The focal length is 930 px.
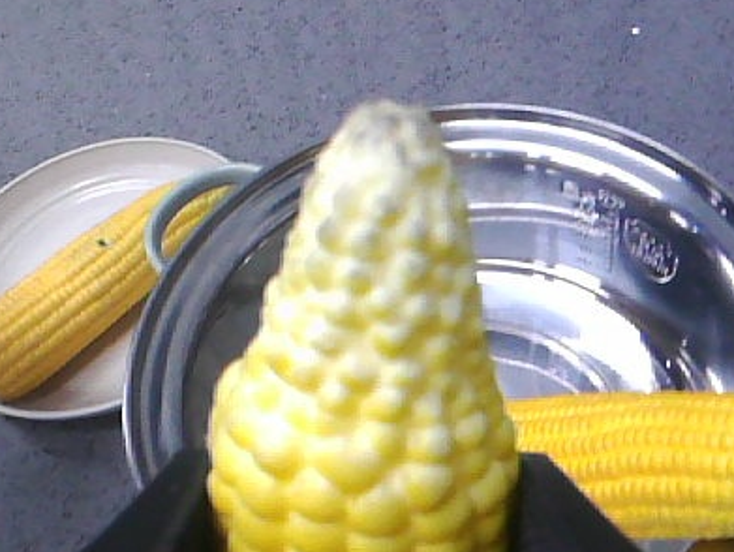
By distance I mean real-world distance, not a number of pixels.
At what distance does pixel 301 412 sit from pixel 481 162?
0.31 m

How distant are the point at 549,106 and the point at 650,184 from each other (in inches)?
9.30

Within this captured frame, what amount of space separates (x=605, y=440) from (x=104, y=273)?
12.10 inches

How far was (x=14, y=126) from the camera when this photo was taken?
65.7 cm

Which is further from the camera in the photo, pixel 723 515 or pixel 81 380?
pixel 81 380

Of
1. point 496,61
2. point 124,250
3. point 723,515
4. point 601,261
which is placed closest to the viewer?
point 723,515

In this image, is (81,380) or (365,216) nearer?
(365,216)

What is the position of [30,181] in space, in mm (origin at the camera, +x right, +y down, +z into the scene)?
(-207, -59, 578)

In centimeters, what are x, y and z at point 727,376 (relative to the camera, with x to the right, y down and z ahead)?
(13.2, 3.7, 34.3)

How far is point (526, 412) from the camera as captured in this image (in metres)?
0.31

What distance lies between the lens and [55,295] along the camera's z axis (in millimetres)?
487

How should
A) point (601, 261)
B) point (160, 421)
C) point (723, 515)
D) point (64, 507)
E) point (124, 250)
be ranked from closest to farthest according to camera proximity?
point (723, 515), point (160, 421), point (601, 261), point (64, 507), point (124, 250)

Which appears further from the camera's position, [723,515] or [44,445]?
[44,445]

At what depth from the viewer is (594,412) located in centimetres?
28.6

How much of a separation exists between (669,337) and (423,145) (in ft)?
1.00

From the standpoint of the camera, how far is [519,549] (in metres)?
0.10

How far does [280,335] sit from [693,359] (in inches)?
11.62

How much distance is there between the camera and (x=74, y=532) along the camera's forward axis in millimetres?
458

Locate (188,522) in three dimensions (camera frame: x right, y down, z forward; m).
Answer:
(-0.018, 0.025, 0.096)

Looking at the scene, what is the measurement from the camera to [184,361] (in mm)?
356

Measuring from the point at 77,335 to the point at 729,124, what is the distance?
392mm

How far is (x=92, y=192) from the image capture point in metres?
0.58

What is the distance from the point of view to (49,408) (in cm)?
48.9
